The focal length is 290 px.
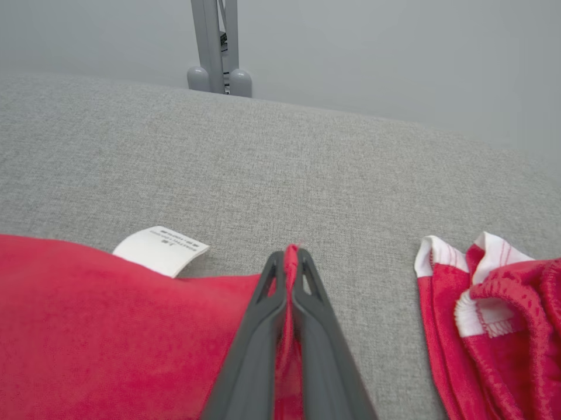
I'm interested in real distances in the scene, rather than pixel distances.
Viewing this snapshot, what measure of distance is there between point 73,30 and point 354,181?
54.7cm

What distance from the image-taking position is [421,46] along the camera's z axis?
1.364 ft

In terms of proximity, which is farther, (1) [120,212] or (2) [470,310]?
(1) [120,212]

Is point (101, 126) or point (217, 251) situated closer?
point (217, 251)

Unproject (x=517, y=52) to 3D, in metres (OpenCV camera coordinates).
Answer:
(0.348, -0.231, 0.400)

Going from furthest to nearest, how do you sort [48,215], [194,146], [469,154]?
[469,154], [194,146], [48,215]

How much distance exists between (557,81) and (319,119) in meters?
0.445

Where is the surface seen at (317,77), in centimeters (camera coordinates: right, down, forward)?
(6.3, -22.4, 48.1)

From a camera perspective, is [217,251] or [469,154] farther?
[469,154]

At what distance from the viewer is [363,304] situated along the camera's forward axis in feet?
0.464

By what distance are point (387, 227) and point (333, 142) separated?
3.40 inches

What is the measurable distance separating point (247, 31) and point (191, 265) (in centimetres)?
42.4

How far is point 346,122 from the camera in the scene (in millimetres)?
255

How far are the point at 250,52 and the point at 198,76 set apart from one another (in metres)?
0.102

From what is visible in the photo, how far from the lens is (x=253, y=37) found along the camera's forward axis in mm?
446

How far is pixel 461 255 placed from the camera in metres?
0.160

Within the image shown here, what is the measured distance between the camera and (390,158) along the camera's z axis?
221 millimetres

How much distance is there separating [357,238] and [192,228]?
94 millimetres

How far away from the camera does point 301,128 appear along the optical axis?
0.772ft

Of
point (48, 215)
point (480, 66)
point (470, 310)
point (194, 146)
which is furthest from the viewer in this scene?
point (480, 66)

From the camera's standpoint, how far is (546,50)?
389 mm

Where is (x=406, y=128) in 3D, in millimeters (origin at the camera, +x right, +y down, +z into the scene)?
(117, -76, 263)

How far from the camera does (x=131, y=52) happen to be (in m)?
0.481
